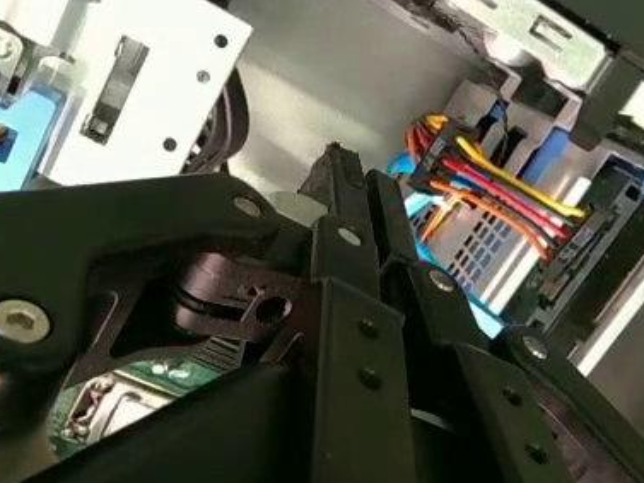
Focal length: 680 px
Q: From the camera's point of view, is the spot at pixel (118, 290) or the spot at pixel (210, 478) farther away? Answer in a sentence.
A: The more distant is the spot at pixel (118, 290).
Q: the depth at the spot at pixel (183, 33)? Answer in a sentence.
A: I'd estimate 6.7in.
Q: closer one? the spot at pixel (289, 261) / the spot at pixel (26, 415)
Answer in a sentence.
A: The spot at pixel (26, 415) is the nearer one.
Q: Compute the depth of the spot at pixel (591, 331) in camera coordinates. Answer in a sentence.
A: It's about 9.2in away.
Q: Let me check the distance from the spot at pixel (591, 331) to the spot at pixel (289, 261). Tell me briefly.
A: About 6.1in.
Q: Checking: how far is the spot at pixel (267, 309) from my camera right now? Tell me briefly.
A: Roughly 4.7in from the viewpoint.
